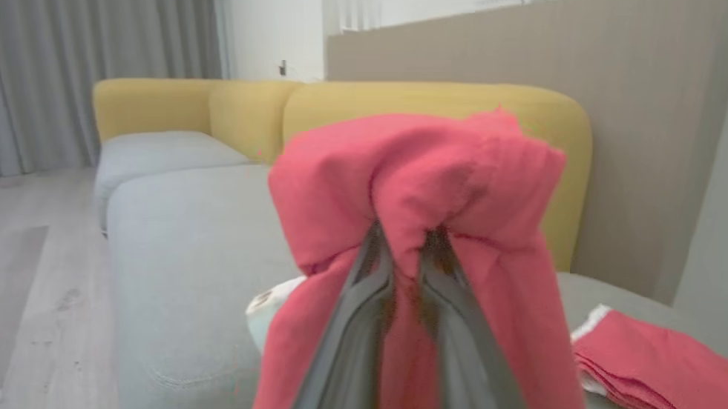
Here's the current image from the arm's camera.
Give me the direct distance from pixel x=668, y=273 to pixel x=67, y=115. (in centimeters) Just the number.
357.3

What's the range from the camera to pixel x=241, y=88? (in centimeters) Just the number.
193.0

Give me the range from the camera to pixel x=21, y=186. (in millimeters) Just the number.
2390

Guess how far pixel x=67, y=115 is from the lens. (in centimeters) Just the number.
277.2

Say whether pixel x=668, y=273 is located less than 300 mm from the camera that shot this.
Nope.

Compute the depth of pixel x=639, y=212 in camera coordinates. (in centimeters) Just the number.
74.2

